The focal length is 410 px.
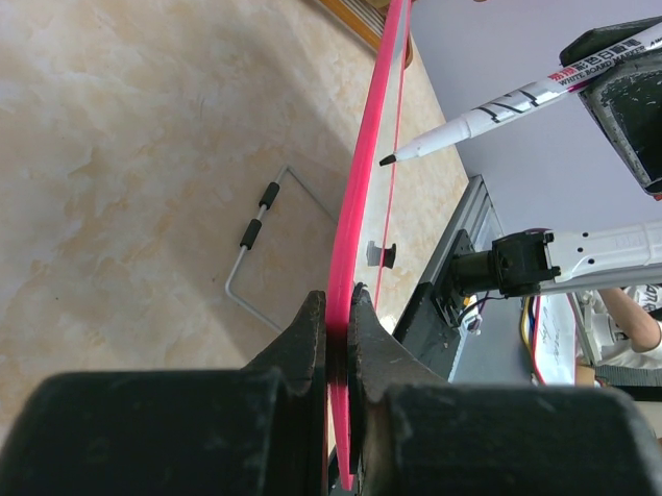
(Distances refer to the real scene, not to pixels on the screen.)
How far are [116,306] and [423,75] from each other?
2.190 feet

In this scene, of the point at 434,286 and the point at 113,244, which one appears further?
the point at 434,286

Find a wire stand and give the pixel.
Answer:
[251,234]

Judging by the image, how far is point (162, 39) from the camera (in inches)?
12.17

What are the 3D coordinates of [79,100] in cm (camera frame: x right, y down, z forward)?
(-15.7, -9.2, 25.4)

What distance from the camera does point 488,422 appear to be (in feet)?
0.124

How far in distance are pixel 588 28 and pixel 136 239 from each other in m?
0.758

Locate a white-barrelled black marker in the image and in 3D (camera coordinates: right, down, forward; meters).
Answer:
(487, 110), at (0.060, -0.053, 0.155)

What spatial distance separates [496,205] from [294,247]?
0.641m

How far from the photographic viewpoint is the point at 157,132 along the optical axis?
29.2 cm

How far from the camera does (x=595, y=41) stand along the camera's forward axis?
0.146 m

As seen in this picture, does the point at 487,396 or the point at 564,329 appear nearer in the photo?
the point at 487,396

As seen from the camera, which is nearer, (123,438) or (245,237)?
(123,438)

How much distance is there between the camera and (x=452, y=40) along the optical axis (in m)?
0.749

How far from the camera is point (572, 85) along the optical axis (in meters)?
0.149

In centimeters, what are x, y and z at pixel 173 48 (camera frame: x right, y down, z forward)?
(-12.3, -15.6, 31.6)

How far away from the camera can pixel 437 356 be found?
1.827 ft

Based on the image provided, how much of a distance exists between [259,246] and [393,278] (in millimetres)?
222

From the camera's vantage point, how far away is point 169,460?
0.037 meters
